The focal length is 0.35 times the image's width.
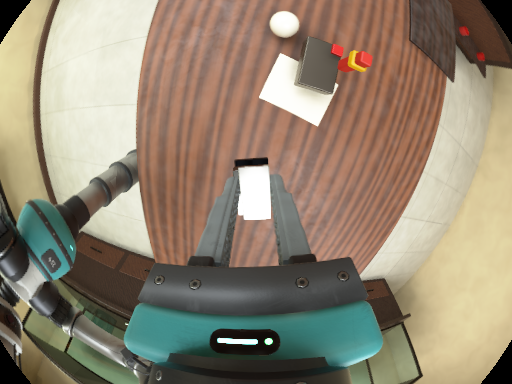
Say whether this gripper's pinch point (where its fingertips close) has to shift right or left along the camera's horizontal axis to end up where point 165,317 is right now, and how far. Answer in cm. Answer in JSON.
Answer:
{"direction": "left", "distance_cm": 2.7}

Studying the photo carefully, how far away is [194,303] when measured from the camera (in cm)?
4.7

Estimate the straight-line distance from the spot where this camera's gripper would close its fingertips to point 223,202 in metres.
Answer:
0.052

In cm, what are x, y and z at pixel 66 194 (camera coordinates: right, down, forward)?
(-281.6, 3.7, 156.2)

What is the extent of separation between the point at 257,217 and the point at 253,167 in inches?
2.15

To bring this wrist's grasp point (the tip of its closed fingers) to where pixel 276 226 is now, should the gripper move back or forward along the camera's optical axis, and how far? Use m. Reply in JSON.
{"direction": "back", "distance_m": 0.061}

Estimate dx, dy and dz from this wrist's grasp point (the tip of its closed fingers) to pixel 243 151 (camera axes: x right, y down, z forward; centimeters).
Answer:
(-3.4, -10.7, 32.7)

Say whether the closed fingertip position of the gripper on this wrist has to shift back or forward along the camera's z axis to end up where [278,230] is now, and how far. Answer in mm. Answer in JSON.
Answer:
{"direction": "back", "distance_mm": 73}

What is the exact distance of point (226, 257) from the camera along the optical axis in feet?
0.294

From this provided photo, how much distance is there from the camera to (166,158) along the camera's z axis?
1.644 ft

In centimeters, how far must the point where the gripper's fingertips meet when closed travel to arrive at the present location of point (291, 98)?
36.0

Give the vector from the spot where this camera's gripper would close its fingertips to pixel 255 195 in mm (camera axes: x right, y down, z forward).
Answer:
(1, 11, 3)

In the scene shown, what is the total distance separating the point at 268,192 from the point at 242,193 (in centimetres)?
2.5

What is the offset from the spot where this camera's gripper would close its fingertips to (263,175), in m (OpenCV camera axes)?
(0.008, -0.007, -0.007)

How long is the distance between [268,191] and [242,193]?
0.98 inches

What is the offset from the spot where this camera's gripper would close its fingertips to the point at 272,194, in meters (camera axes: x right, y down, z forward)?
(0.014, 0.010, -0.034)

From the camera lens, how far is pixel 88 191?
402 millimetres

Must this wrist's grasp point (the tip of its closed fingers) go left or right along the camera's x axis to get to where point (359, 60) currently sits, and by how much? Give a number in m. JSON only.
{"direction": "right", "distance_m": 0.172}

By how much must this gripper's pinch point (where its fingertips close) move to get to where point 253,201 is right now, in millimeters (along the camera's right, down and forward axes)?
(-1, 17, 6)

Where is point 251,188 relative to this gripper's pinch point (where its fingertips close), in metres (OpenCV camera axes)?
(-0.003, 0.005, -0.001)
